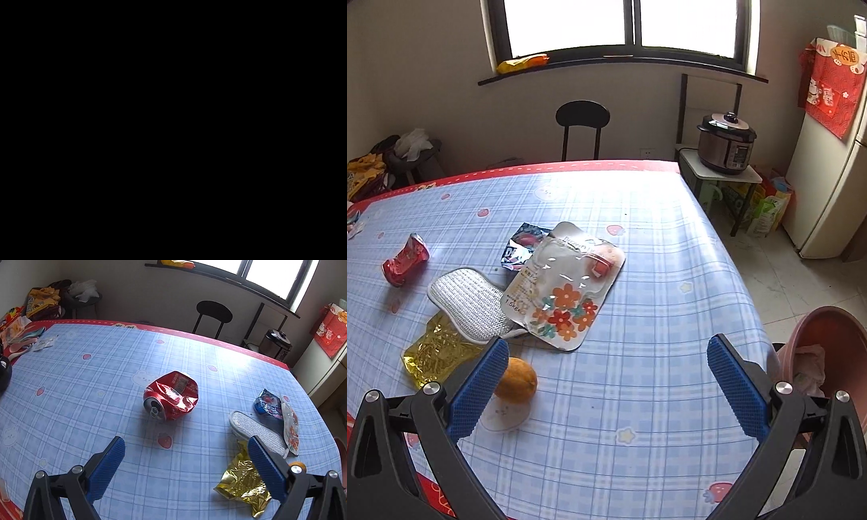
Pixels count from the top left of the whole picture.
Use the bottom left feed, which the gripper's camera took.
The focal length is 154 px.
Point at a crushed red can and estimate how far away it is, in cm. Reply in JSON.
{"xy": [171, 395], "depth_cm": 27.6}
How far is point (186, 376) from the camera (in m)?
0.294
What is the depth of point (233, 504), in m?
0.206
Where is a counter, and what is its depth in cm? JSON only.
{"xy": [92, 375], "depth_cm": 30.9}
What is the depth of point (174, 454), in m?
0.247
